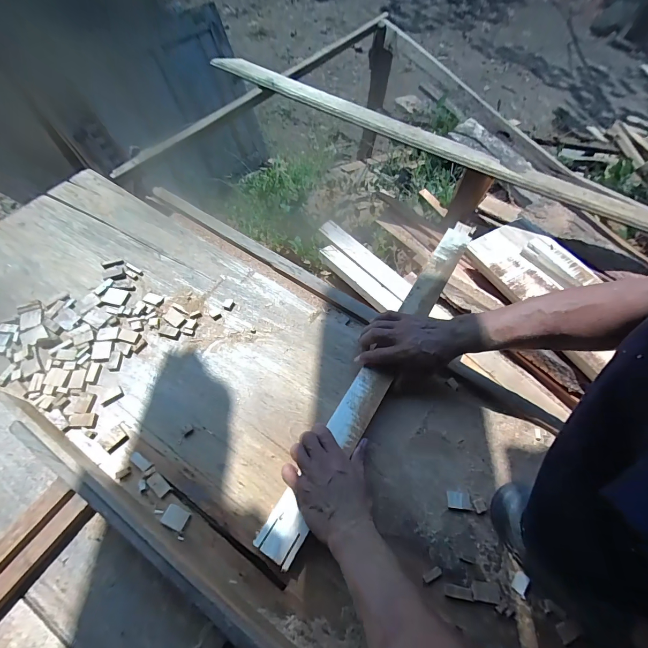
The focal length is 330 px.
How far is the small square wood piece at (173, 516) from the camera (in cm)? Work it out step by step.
Edge pixels: (163, 512), (186, 524)
True size ≈ 3.5 cm
Size in pixels = √((186 − 163)² + (524 − 512)²) = 26 px
Depth = focal length × true size / size in pixels = 330 × 3.5 / 26 = 44.4 cm
